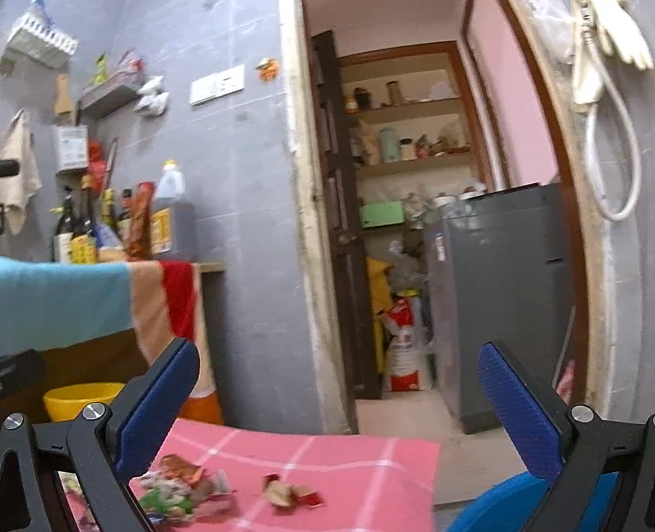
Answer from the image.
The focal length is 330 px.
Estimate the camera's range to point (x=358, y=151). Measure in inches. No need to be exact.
78
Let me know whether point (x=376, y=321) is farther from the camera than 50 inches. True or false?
true
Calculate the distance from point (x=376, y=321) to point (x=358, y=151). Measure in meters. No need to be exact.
1.05
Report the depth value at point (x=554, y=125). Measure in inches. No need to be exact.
27
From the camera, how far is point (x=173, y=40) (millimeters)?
848
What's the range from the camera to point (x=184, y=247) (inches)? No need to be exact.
26
